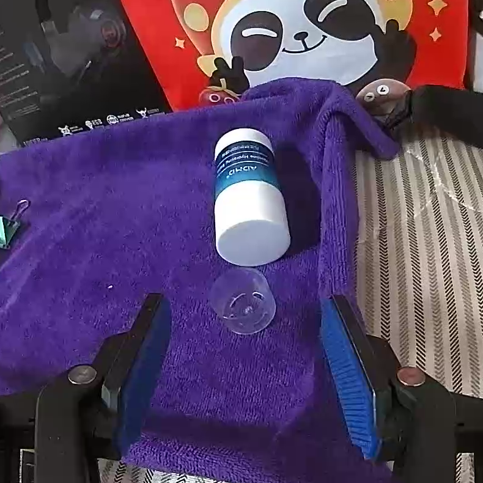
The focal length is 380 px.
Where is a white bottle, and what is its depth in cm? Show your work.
Position in the image: (249, 199)
Opposite edges: (214, 199), (283, 196)
Apparent size = sqrt((283 - 214)^2 + (199 - 196)^2) = 69 px
Actual size ≈ 3.4 cm
Distance = focal length * actual size / apparent size = 380 * 3.4 / 69 = 18.7 cm
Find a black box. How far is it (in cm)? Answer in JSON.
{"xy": [44, 30], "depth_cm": 26.0}
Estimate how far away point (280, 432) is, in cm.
13.1
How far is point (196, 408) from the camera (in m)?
0.147
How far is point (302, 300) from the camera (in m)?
0.171
